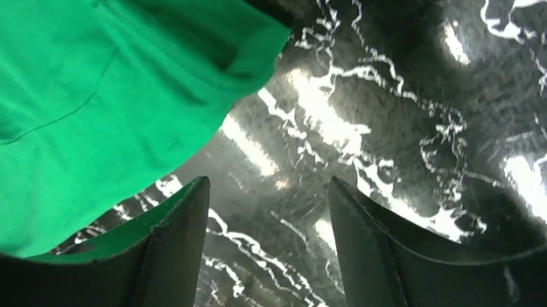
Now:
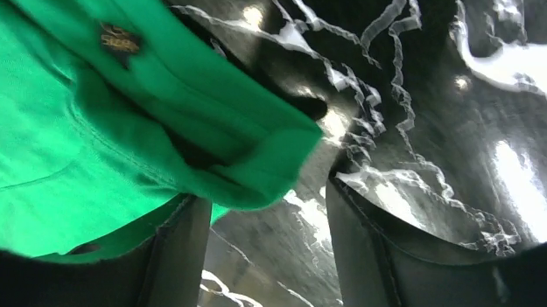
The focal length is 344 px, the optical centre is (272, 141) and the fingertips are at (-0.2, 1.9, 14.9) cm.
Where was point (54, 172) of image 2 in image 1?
[78, 107]
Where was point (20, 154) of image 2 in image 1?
[50, 90]
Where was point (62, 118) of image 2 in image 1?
[86, 44]
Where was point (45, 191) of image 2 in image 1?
[69, 128]
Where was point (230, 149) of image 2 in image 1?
[220, 55]
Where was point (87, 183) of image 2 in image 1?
[105, 114]
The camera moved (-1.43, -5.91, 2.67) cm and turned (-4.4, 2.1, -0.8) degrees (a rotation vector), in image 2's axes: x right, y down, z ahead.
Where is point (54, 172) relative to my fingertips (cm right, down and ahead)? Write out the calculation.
In image 1: (78, 107)
Lens distortion: small
With the camera's turn undone = (78, 107) rotated by (4.4, -2.1, 0.8) degrees = (59, 76)
Shift in y = 76 - 172 = -96 px
Pixels from centre = 76 - 141 = -65 px
Depth = (focal length · move down - pixels from centre · move ahead) / shift = (344 · (-5.91) - (-65) · 2.67) / (-96) = (-2033.04 - (-173.55)) / (-96) = -1859.49 / (-96) = 19.4 cm
Right of the camera = (x - centre x) · depth / focal length = (54 - 272) · 19.4 / 344 = -12.3 cm
Down from the camera = (y - centre y) · depth / focal length = (172 - 141) · 19.4 / 344 = 1.7 cm
Offset = (right, down, depth) - fingertips = (-12.3, 1.7, 19.4) - (-0.2, 1.9, 14.9) = (-12.1, -0.2, 4.5) cm
Would the fingertips close on that exact spot? no
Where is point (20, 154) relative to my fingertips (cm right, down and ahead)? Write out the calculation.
In image 1: (50, 90)
Lens distortion: small
With the camera's turn undone = (50, 90) rotated by (4.4, -2.1, 0.8) degrees = (29, 58)
Shift in y = 58 - 154 = -96 px
Pixels from centre = 58 - 141 = -83 px
Depth = (focal length · move down - pixels from centre · move ahead) / shift = (344 · (-5.91) - (-83) · 2.67) / (-96) = (-2033.04 - (-221.61)) / (-96) = -1811.43 / (-96) = 18.9 cm
Right of the camera ≈ -14.0 cm
Down from the camera ≈ 0.7 cm
Offset = (right, down, depth) - fingertips = (-14.0, 0.7, 18.9) - (-0.2, 1.9, 14.9) = (-13.8, -1.2, 4.0) cm
Would the fingertips close on that exact spot? no
